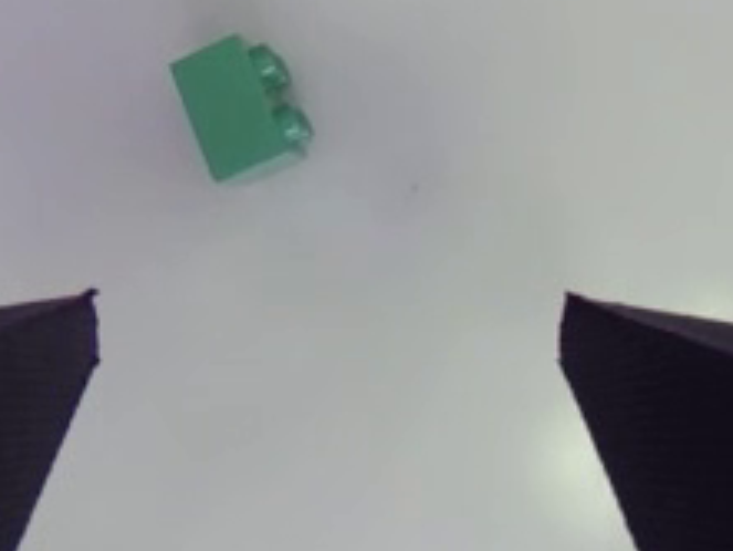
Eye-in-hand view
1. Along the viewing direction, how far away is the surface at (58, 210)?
Measured from the camera, the surface at (58, 210) is 8.2 in away.
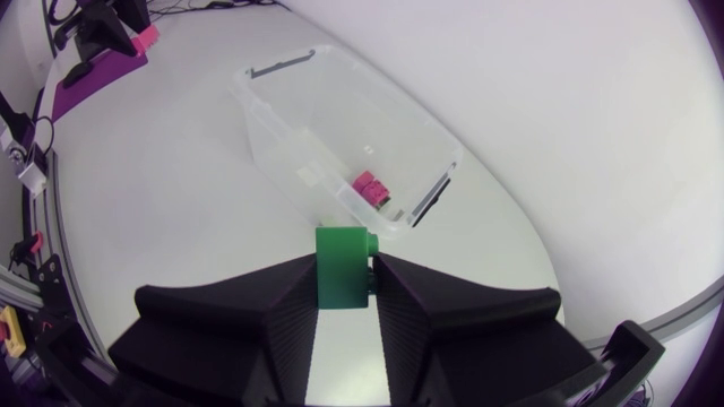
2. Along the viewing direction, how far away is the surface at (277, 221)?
Measured from the camera, the surface at (277, 221) is 15.2 in away.
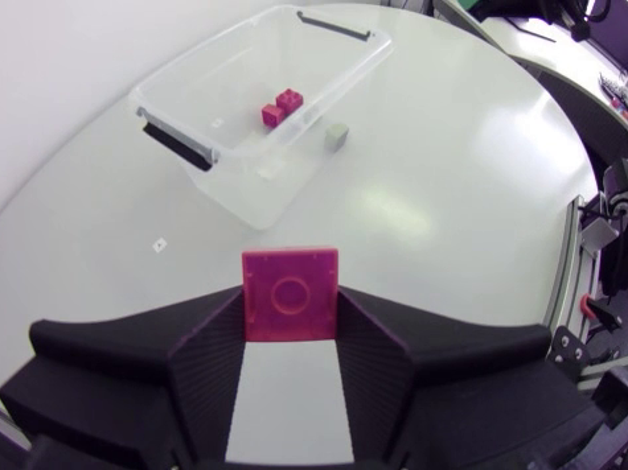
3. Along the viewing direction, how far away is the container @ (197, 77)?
Measured from the camera, the container @ (197, 77) is 12.1 in away.
